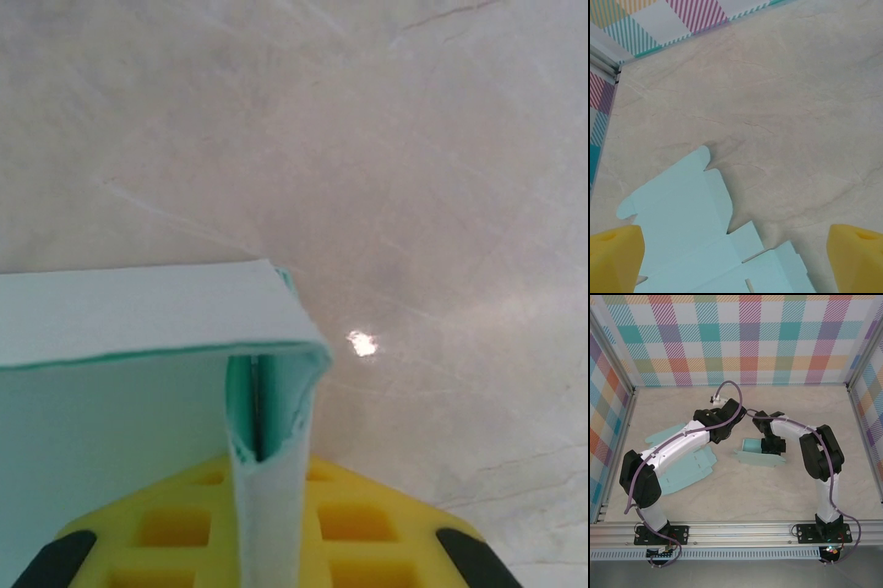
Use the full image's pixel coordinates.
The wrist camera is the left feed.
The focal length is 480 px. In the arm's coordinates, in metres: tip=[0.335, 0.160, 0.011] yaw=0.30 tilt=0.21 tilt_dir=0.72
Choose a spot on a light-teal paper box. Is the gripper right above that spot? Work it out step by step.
Light-teal paper box: pixel (53, 404)
Going straight down, the gripper lands at: (261, 472)
Error right in the image ≈ -0.036 m
Error up in the image ≈ 0.020 m
Image right, in the arm's axes = (cos(yaw), sin(yaw)) = (cos(0.30), sin(0.30)) = (0.955, 0.296)
Image up, in the arm's axes = (-sin(yaw), cos(yaw)) = (-0.296, 0.955)
Move = error right * image right + error up * image up = -0.036 * (0.955, 0.296) + 0.020 * (-0.296, 0.955) = (-0.040, 0.008) m
Target = tip + move = (0.335, 0.160) + (-0.040, 0.008) = (0.295, 0.168) m
Length of the move = sqrt((-0.040)^2 + 0.008^2) = 0.041 m
Lined up (within 0.02 m)? 0.041 >= 0.02, so no
